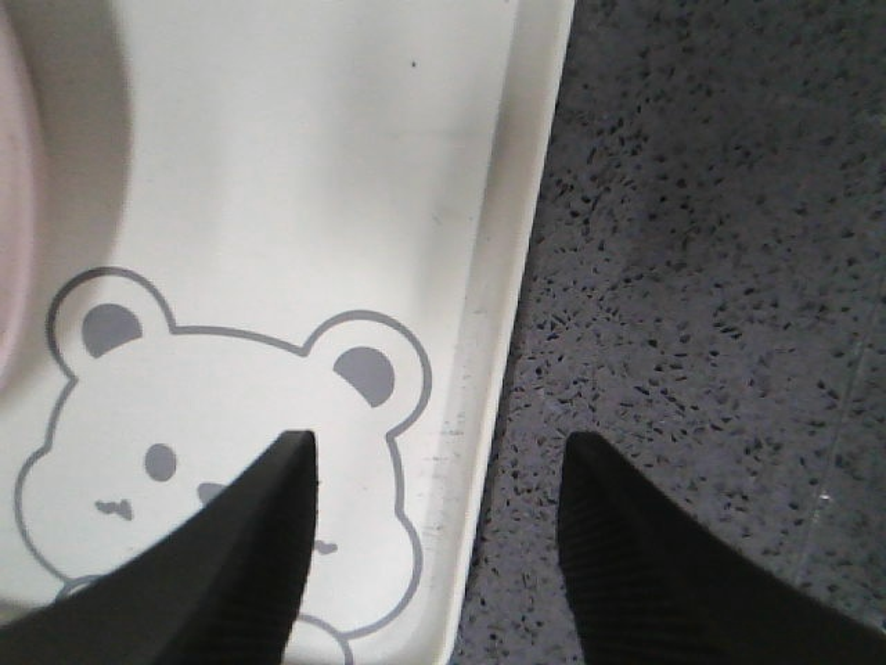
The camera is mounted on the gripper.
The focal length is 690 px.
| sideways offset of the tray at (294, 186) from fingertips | Left: 4 cm |
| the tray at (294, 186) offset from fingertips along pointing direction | 8 cm |
